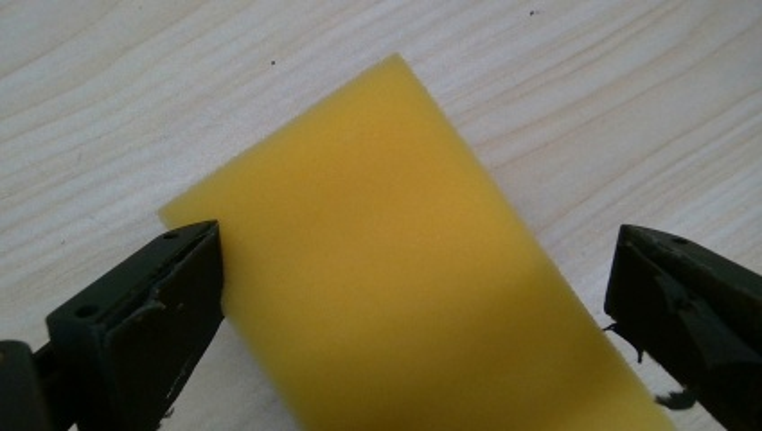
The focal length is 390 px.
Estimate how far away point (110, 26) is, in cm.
12.8
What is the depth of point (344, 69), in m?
0.13
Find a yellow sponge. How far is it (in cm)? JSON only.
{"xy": [414, 324], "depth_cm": 9.5}
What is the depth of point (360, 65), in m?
0.13
